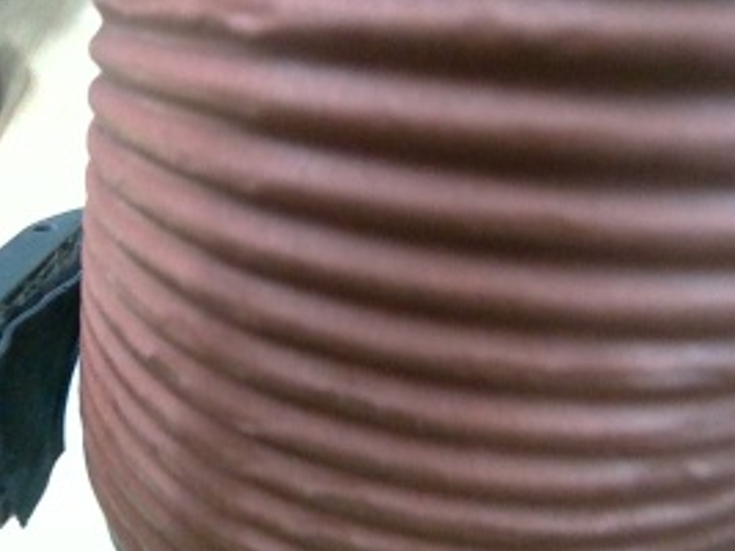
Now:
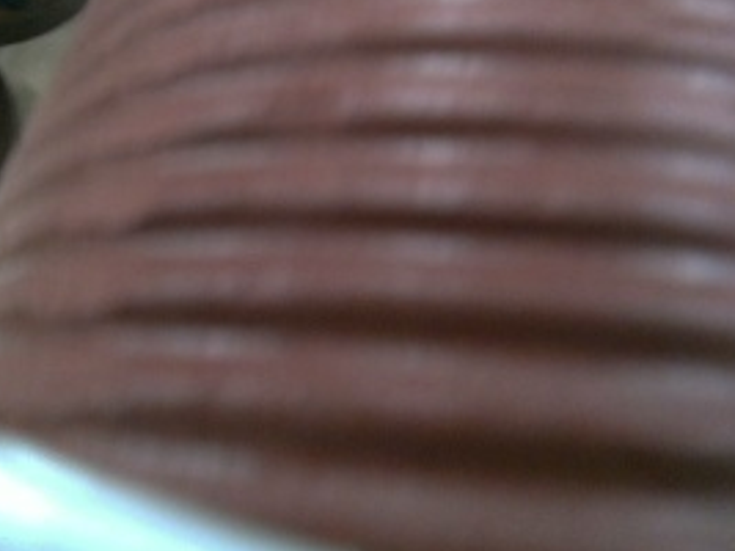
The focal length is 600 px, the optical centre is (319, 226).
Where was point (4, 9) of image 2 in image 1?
out of view
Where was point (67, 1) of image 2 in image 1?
out of view
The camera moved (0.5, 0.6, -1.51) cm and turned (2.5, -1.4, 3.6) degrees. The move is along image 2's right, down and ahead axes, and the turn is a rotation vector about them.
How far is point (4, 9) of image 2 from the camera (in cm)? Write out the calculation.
In image 1: out of view, so can't triangulate
Depth by eye ≈ 23.5 cm
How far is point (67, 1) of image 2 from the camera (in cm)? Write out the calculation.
In image 1: out of view, so can't triangulate
Depth by eye ≈ 25.0 cm
